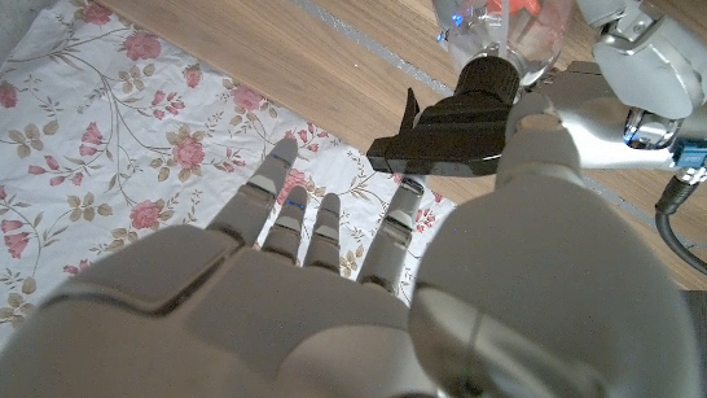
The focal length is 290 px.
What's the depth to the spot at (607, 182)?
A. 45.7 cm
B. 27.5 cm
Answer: A.
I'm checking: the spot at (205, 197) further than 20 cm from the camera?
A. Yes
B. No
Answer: A.
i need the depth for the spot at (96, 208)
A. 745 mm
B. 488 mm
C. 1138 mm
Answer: B.
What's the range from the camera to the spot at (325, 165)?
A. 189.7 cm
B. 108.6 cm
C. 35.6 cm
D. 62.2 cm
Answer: D.
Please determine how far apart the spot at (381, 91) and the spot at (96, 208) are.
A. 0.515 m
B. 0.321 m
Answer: A.
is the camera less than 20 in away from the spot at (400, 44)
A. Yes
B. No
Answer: A.
